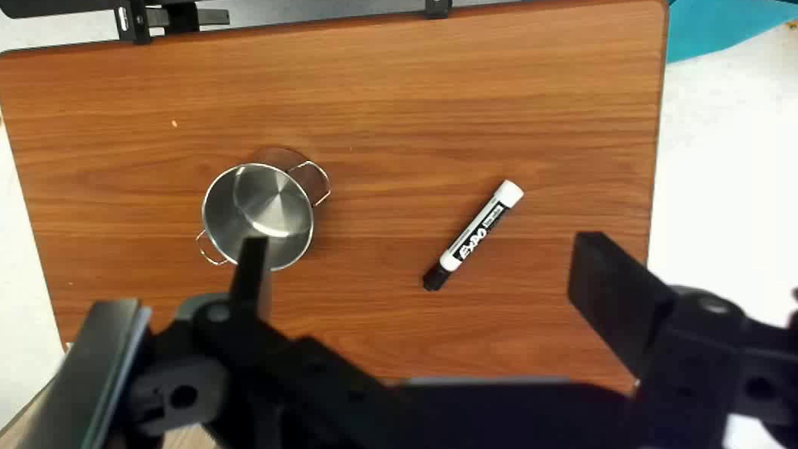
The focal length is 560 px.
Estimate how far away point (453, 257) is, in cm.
49.8
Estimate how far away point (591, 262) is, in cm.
14.3
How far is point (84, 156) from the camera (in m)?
0.55
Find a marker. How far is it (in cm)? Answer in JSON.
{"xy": [506, 196], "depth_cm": 46.5}
